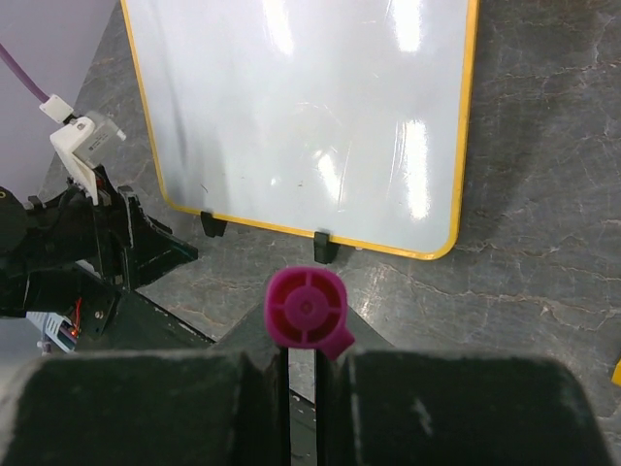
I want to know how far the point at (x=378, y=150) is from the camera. The point at (x=378, y=150) sits about 29.2 cm away.
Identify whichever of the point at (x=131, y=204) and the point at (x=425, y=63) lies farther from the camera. The point at (x=131, y=204) lies farther out.
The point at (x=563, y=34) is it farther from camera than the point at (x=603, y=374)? Yes.
